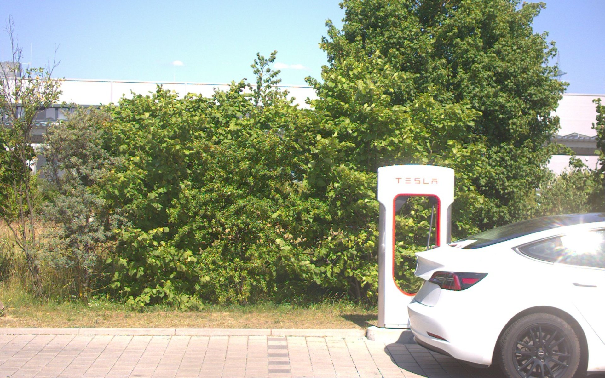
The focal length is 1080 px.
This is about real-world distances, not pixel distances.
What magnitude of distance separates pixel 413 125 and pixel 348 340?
3078 millimetres

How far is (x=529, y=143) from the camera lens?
54.8 feet

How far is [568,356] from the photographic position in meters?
8.91

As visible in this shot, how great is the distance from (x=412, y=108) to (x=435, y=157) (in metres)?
0.86

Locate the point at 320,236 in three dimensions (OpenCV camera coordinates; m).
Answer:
(0.25, 0.65, 13.72)

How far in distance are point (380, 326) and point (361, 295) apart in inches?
84.8

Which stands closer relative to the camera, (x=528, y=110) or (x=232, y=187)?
(x=232, y=187)

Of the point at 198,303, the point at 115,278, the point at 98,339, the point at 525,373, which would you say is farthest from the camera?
the point at 115,278

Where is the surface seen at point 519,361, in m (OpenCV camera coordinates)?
(1.78, 1.43, 8.78)

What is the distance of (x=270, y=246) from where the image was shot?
13541 mm

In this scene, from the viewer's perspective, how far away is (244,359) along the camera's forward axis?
10.2 meters

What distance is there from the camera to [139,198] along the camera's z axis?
13.1m

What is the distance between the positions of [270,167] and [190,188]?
3.54 ft

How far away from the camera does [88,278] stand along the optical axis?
50.9 feet

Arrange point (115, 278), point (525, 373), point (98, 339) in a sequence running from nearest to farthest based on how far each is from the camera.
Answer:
point (525, 373), point (98, 339), point (115, 278)

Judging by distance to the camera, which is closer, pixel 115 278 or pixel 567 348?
pixel 567 348

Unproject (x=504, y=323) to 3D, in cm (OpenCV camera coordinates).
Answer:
(166, 111, 877)

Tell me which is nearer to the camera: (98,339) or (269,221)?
(98,339)

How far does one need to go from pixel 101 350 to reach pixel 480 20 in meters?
7.91

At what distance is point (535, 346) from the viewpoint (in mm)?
8760

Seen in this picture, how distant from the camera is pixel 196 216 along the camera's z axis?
1355 cm

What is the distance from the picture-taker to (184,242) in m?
13.6

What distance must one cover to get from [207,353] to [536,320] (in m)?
3.31
